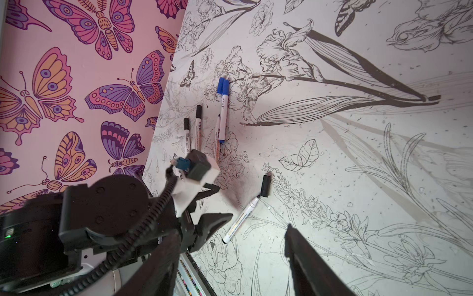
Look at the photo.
[request] Scanning the image from right to left, would you reach the black pen cap at [266, 178] after or before the gripper?
[reply] Before.
[request] If this image is rotated 90 degrees clockwise, would the black pen cap at [266, 178] end up below or above the gripper?
[reply] Below.
